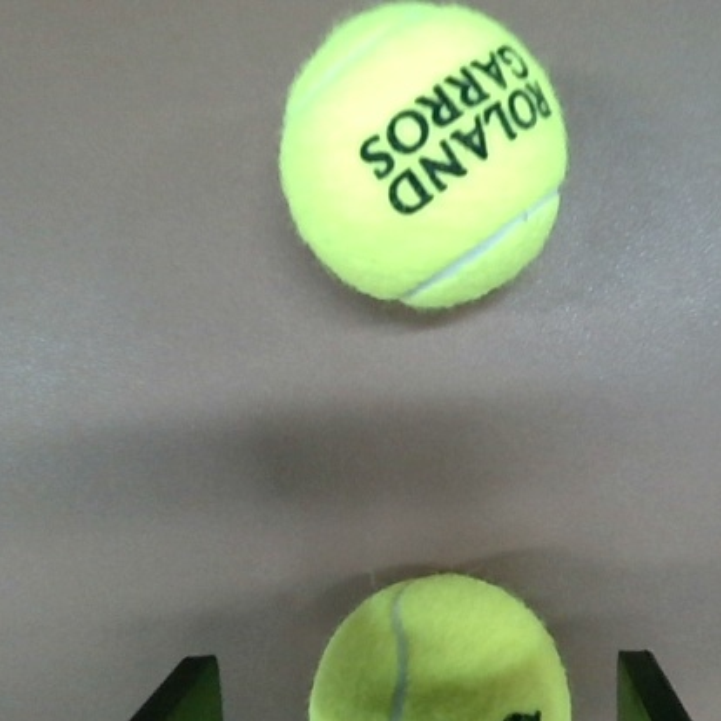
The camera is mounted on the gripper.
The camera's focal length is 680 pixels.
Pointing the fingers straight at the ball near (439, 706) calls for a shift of 5 millimeters to the right and 0 millimeters down.
